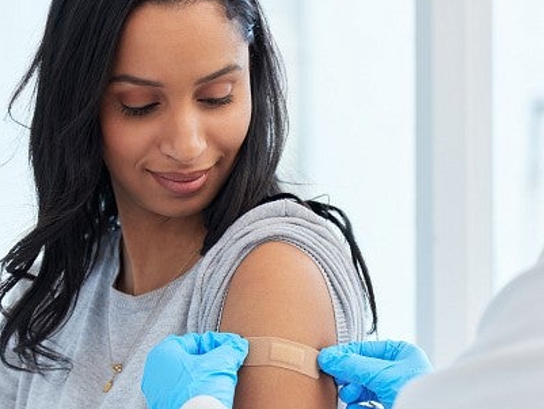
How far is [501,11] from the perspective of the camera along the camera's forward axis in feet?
7.47

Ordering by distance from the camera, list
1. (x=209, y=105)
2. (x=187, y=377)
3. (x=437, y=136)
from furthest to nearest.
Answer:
(x=437, y=136)
(x=209, y=105)
(x=187, y=377)

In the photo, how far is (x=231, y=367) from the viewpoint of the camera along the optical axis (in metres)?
1.21

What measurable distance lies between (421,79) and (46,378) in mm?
954

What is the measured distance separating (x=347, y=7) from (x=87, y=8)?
1011mm

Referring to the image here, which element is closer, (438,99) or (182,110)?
(182,110)

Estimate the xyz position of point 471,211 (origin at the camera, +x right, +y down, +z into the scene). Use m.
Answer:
(0.36, 0.01, 2.08)

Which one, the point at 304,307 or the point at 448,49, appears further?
the point at 448,49

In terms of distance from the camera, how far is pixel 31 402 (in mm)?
1489

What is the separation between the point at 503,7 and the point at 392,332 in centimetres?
67

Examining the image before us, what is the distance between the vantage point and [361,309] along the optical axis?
1.41 meters

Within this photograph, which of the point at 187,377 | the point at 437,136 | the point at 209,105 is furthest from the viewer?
the point at 437,136

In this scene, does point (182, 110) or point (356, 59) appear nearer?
point (182, 110)

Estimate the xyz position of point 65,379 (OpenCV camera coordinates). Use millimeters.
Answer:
(-257, 219, 1464)

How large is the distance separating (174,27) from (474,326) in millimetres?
986

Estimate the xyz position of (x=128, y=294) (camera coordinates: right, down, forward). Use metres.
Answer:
(-0.19, 0.12, 1.52)

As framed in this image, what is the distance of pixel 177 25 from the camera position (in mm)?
1347

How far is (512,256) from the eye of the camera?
90.6 inches

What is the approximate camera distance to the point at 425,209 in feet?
6.89

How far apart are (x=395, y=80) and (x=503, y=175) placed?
0.93 feet

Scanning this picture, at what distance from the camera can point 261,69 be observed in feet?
4.94

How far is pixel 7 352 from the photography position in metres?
1.60

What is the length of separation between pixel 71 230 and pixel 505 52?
1.07 m
